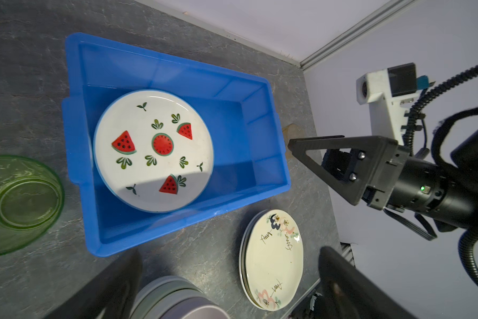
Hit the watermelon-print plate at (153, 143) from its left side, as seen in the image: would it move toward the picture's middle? yes
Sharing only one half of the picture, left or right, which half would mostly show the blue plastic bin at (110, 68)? left
